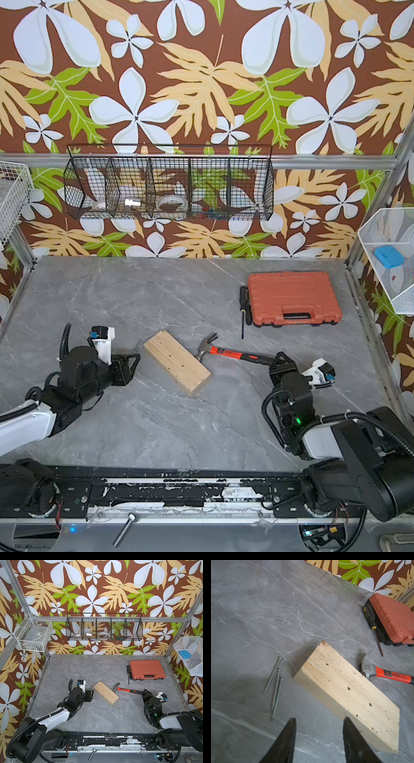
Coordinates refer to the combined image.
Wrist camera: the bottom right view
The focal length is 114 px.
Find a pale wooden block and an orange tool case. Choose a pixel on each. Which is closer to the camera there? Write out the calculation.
Pale wooden block: pixel (348, 693), depth ~ 18.7 cm
Orange tool case: pixel (398, 619), depth ~ 39.9 cm
Comparison: 18.7 < 39.9
Closer to the camera: pale wooden block
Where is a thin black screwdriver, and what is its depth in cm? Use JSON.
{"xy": [373, 627], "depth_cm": 38.9}
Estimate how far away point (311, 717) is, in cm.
18.2
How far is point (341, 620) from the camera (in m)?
0.34
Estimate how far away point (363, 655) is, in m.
0.32
